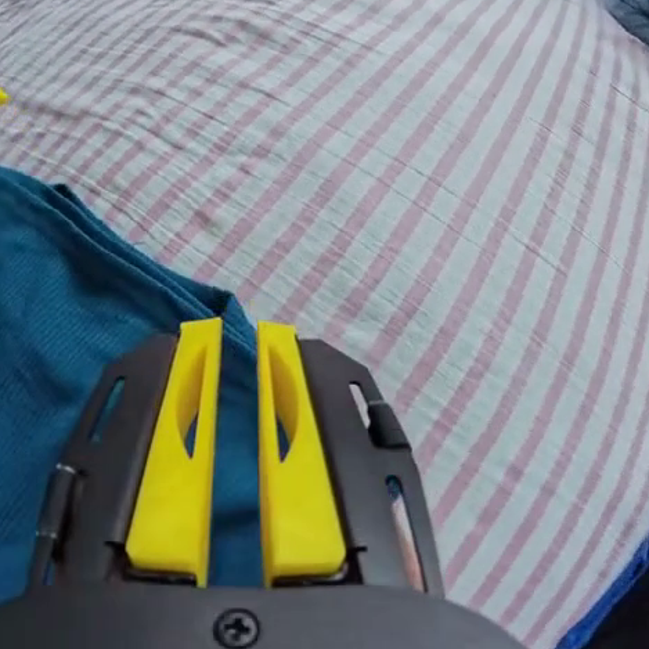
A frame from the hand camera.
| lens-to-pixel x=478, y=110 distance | 40.7 centimeters |
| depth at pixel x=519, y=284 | 35.2 centimeters |
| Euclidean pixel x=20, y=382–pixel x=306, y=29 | 55.2 centimeters |
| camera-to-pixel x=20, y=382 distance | 29.4 centimeters |
